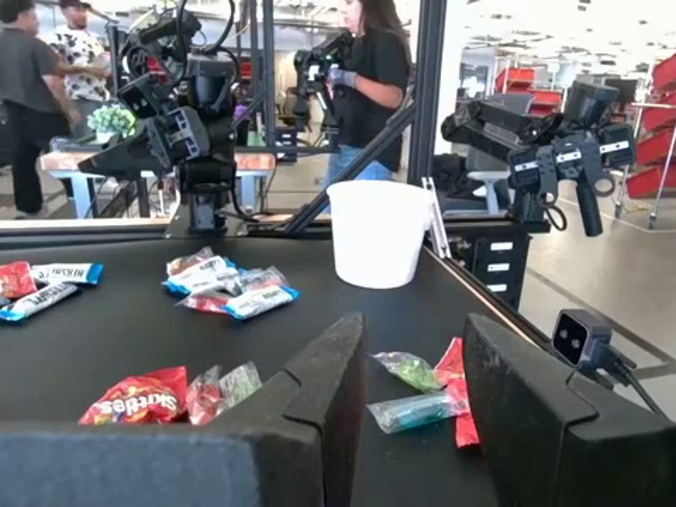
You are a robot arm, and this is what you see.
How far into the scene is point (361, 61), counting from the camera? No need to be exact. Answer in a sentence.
Point (361, 61) is at a depth of 186 cm.
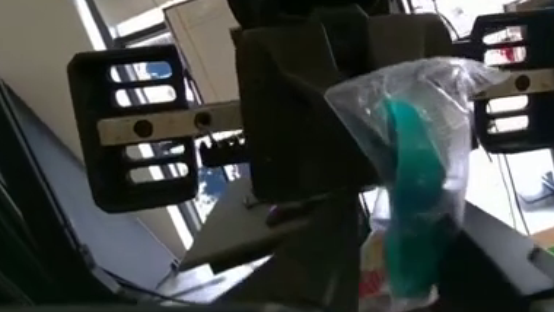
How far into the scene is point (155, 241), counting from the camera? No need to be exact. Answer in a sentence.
Point (155, 241) is at a depth of 381 cm.
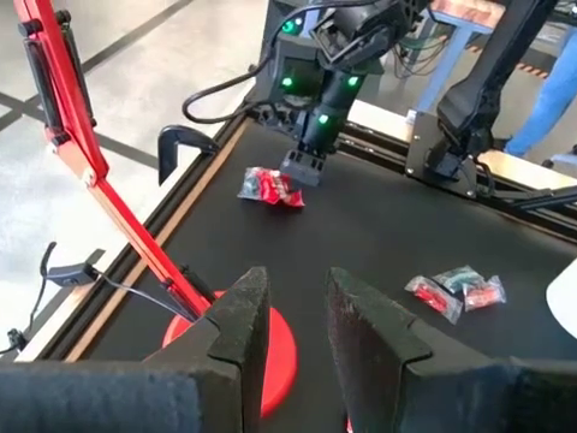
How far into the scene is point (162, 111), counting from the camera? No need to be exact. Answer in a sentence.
Point (162, 111) is at a depth of 206 cm.
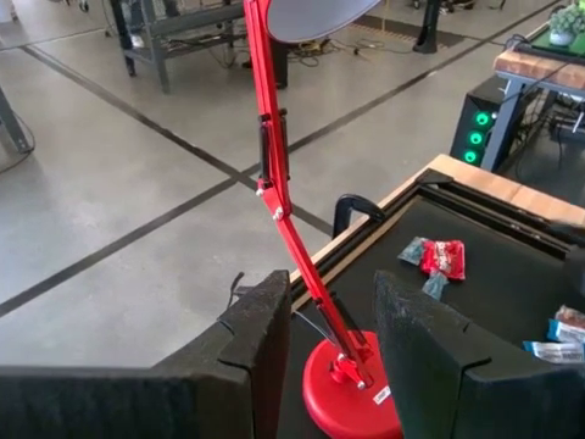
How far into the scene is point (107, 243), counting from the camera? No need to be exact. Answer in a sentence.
Point (107, 243) is at a depth of 200 cm.
